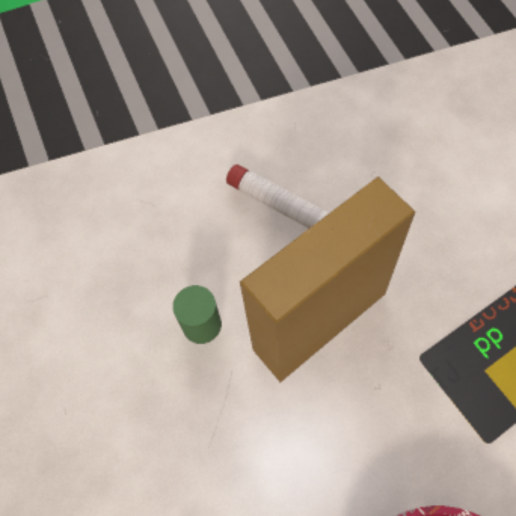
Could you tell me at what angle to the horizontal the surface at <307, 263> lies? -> 0 degrees.
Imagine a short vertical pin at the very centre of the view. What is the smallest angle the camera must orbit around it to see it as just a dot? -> 25 degrees.
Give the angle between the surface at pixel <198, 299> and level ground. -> 0 degrees.
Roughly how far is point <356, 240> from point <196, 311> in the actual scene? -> 9.7 cm.
